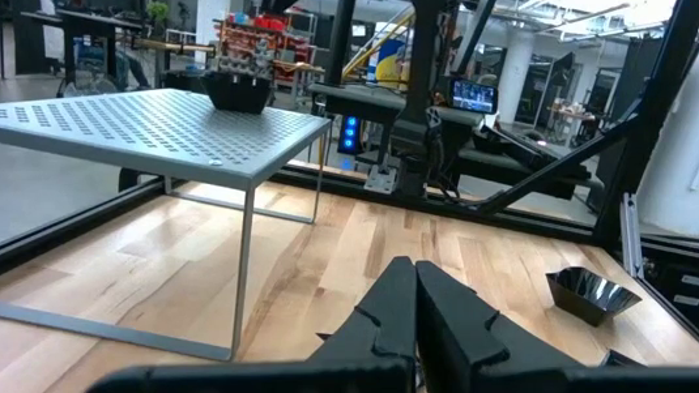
(1) How far back from the lens is point (214, 163)?
Solution: 28.7cm
(2) Please report the distance between the lens and point (47, 289).
Solution: 36.8cm
(3) Is point (184, 0) nearer to the point the photo was taken from than point (311, 239)? True or false?
Solution: false
(4) distance point (47, 289) and point (184, 0)
Solution: 345.7cm
